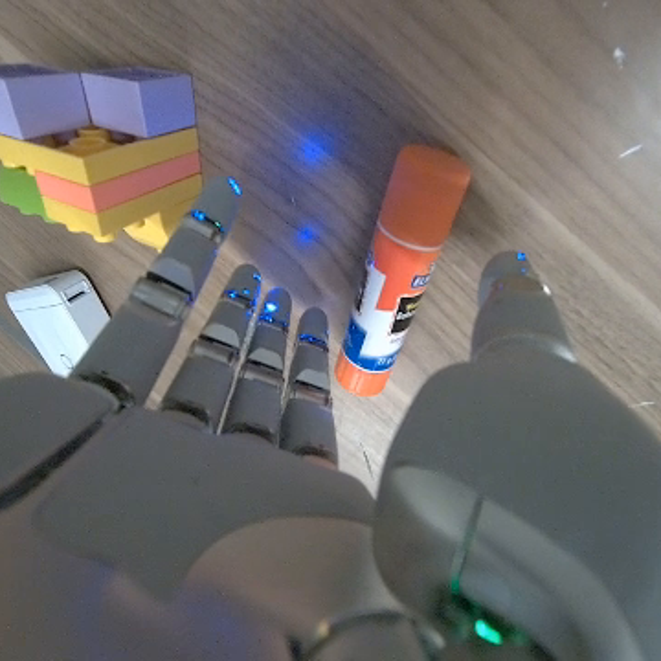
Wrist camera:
The glue stick is approximately 26mm in width.
Judging from the image, the glue stick is about 104mm long.
The scene depth at the glue stick is 166mm.
